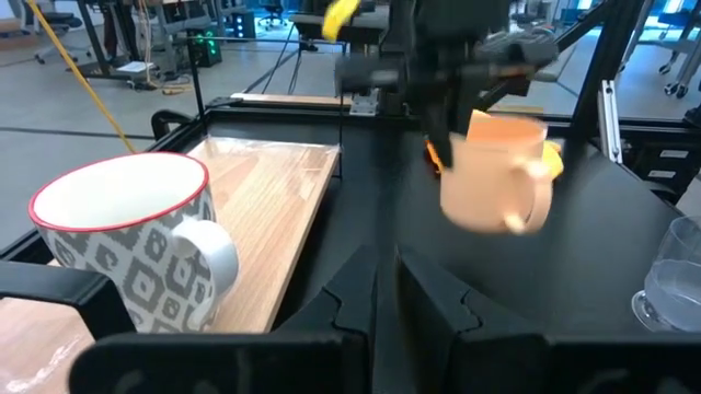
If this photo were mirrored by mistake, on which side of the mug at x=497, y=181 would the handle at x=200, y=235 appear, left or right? Right
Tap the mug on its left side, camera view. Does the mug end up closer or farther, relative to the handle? Farther
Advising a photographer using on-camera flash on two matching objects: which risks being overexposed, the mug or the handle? The handle
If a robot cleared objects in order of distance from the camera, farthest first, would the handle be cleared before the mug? No
